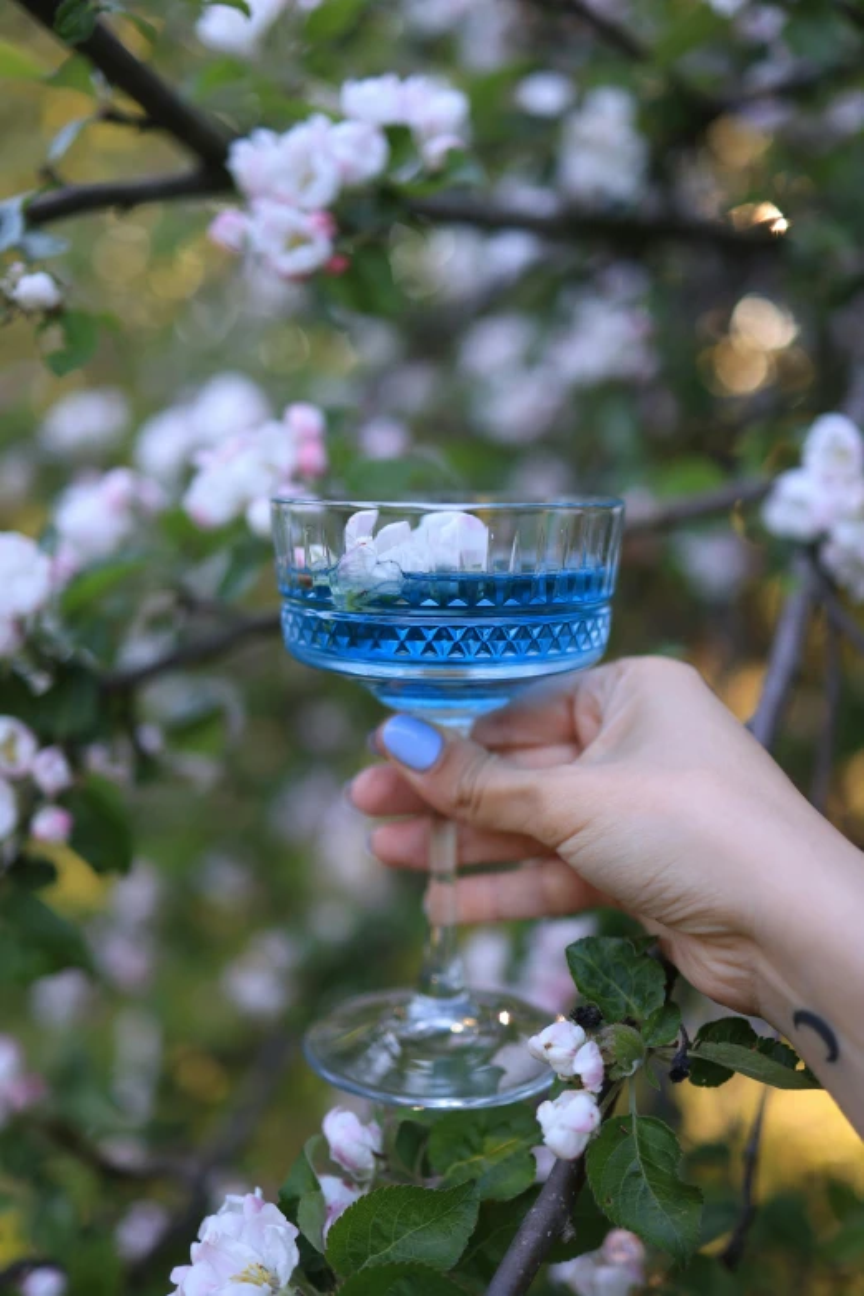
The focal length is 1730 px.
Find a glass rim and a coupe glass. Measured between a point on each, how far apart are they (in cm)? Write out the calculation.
Glass rim: pixel (465, 505), depth ≈ 43.1 cm
Coupe glass: pixel (447, 672), depth ≈ 44.6 cm
Difference in the image plane ≈ 4.2 cm
Depth difference = 44.6 - 43.1 = 1.5 cm
Straight-line distance = √(difference in the image plane² + depth difference²) = √(4.2² + 1.5²) = 4.5 cm
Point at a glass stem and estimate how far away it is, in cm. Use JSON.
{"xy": [442, 904], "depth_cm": 52.7}
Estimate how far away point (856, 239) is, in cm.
77.8
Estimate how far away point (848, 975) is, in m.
0.40
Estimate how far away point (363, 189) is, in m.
0.59
